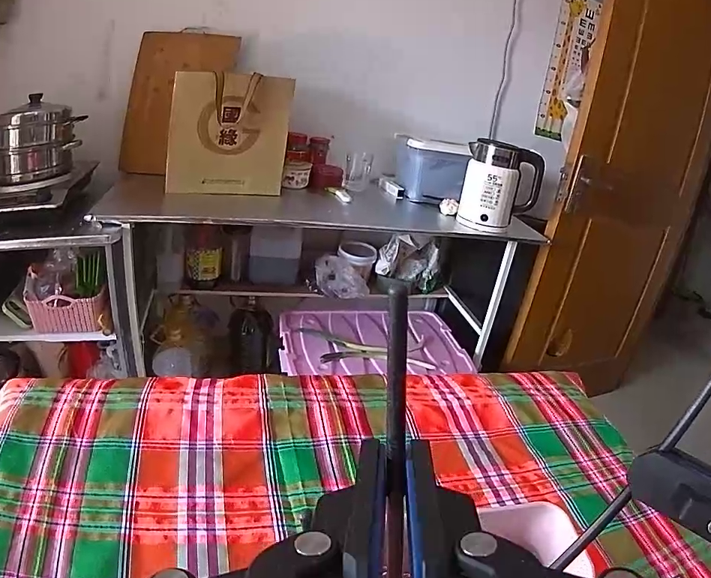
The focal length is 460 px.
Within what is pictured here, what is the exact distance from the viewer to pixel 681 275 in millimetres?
2891

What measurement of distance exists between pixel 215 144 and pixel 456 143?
76.6cm

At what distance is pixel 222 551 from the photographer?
0.324 meters

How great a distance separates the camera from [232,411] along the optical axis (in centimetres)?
47.3

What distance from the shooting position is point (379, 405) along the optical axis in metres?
0.527

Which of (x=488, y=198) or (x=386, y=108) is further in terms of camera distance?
(x=386, y=108)

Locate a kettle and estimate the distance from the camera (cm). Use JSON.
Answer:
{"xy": [496, 184], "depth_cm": 113.7}

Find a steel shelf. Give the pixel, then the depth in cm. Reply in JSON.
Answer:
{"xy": [313, 213], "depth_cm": 113.1}

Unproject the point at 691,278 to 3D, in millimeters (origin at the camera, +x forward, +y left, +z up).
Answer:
(2940, -2633, 148)

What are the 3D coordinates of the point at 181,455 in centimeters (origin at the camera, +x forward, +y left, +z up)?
(41.0, 17.4, -15.9)

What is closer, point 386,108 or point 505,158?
point 505,158

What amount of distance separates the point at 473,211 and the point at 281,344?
65.7 centimetres

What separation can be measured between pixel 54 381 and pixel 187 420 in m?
0.191

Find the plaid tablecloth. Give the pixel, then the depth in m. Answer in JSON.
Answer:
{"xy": [141, 483], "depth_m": 0.370}

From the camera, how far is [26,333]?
975mm

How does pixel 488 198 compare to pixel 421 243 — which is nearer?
pixel 488 198

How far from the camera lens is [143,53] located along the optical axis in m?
1.145

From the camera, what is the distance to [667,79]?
3.722 feet

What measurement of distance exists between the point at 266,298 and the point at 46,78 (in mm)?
1068

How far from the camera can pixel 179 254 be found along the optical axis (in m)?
1.326
